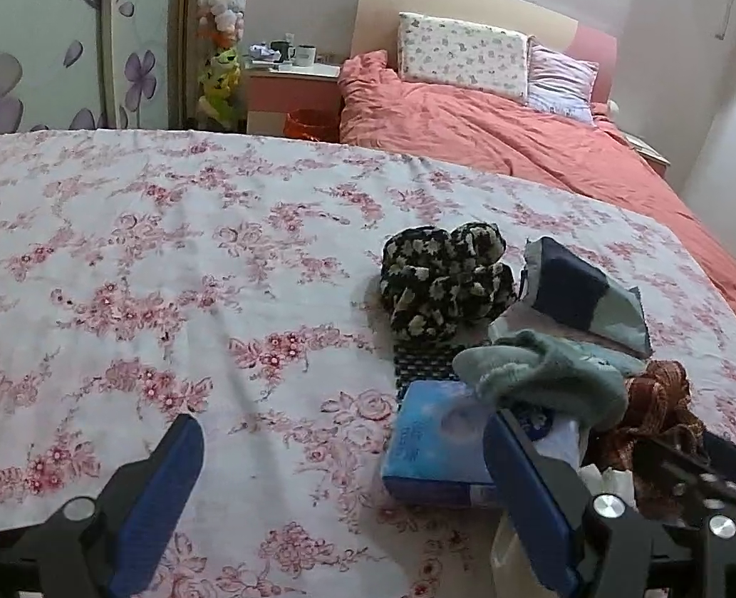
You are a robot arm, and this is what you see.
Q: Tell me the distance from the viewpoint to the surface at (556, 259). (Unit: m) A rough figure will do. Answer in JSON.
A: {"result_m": 0.26}
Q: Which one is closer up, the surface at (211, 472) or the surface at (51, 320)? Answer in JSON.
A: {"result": "surface at (211, 472)"}
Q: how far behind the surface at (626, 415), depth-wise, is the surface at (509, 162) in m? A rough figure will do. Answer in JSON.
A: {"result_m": 1.09}
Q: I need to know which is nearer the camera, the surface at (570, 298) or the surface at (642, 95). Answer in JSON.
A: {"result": "surface at (570, 298)"}
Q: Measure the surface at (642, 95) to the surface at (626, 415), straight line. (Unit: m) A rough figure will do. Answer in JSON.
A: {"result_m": 2.93}
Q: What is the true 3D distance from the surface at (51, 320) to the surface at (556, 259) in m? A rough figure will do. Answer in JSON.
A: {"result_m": 0.31}
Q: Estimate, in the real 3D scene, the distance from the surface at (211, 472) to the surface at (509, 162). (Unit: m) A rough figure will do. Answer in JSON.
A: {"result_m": 1.32}
